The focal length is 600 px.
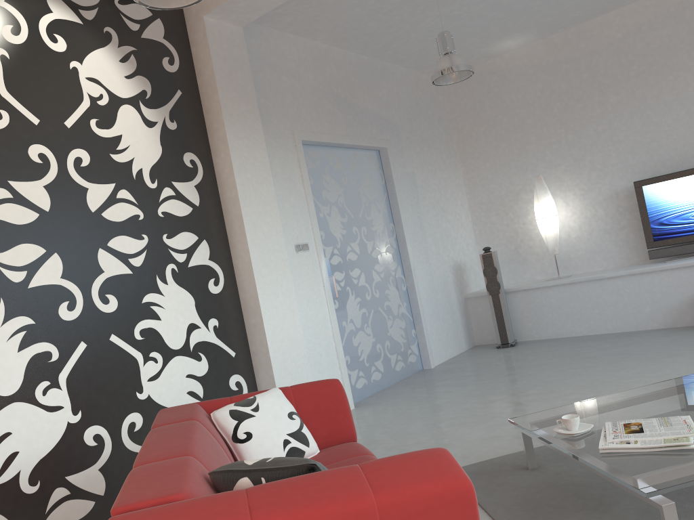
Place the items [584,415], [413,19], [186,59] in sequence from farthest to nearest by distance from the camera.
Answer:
[413,19]
[186,59]
[584,415]

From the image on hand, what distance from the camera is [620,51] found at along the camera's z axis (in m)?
6.74

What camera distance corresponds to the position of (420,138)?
7.28 metres

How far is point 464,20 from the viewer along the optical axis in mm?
6141

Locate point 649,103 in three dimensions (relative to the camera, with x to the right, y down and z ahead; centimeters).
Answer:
(333, -173, 662)

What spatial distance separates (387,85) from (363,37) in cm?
89

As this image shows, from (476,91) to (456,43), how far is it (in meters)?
1.13

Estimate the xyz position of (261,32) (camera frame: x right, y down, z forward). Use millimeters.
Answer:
(-754, -2000, 5287)

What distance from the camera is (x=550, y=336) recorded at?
6927 mm

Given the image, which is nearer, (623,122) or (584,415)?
(584,415)

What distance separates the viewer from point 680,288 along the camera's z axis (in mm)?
6087

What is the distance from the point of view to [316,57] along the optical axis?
5.88 m

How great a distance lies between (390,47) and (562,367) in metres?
3.74

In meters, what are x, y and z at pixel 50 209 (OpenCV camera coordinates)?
(-1.74, -0.30, 3.53)

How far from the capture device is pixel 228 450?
8.71 feet

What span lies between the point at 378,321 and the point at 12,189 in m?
3.65

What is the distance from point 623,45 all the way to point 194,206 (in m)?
5.20

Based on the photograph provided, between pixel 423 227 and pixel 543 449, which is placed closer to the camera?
pixel 543 449

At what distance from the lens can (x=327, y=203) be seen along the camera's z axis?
577 cm

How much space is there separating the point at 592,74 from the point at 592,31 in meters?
0.48

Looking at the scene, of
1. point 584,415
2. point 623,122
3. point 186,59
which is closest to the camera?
point 584,415

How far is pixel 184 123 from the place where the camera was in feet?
14.5

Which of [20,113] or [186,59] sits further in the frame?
[186,59]
